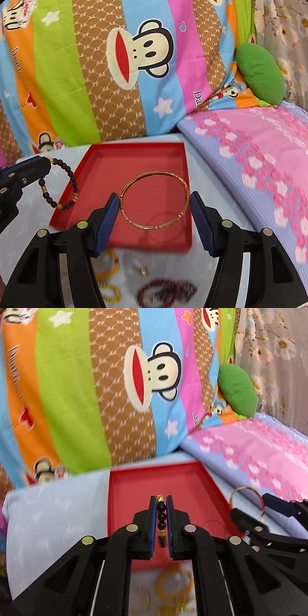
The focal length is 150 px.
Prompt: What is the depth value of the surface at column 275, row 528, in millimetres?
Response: 239 millimetres

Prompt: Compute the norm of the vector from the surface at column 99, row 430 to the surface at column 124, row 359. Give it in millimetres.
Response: 194 millimetres

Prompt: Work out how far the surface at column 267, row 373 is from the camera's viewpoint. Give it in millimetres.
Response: 602 millimetres

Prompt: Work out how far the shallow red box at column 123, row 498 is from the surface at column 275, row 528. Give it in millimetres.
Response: 393 millimetres

